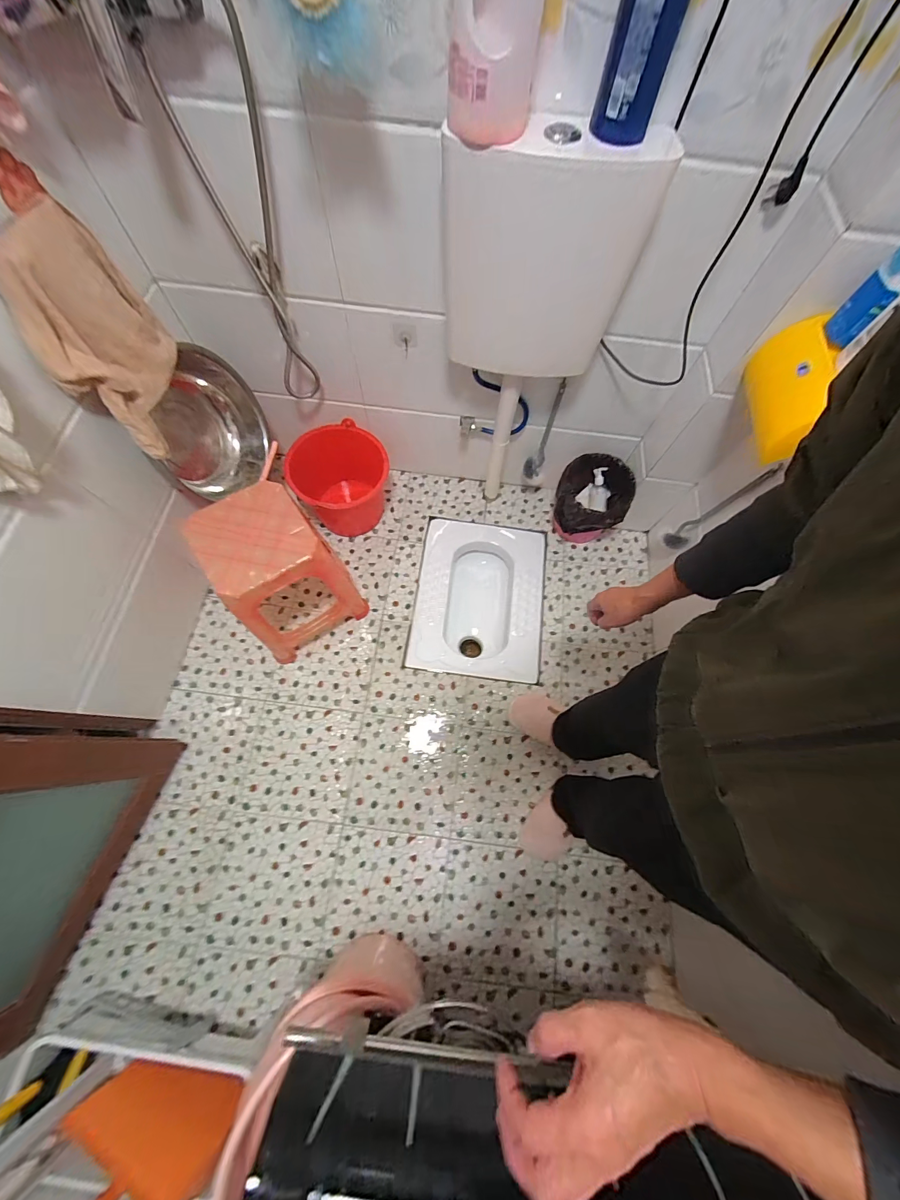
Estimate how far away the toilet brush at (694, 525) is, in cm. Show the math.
Edges: (662, 543), (783, 466)
Actual size parallel to the image plane ≈ 38.5 cm
Size in the image = sqrt((783 - 662)^2 + (543 - 466)^2) = 143 px
Focal length ≈ 390 px
Depth = focal length * actual size / size in the image = 390 * 38.5 / 143 = 105.0 cm
